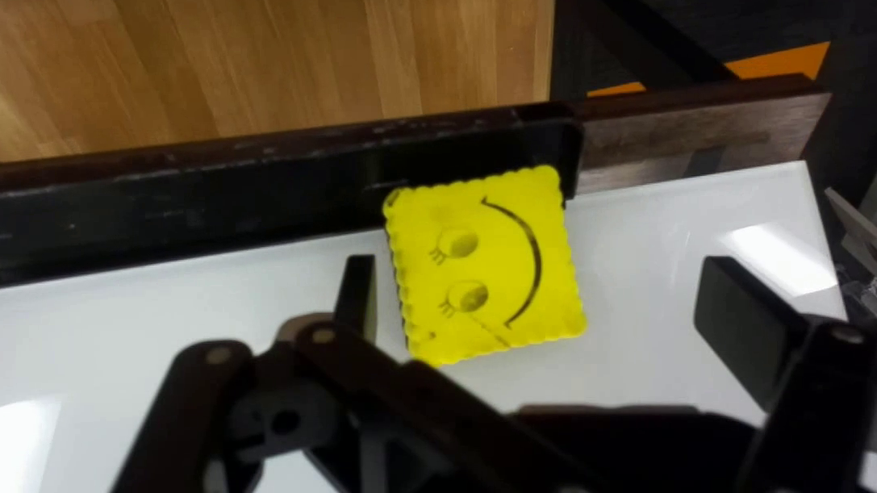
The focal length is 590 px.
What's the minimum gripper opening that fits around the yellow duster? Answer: 5.1 centimeters
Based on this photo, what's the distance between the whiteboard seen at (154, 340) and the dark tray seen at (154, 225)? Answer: 3.5 centimeters
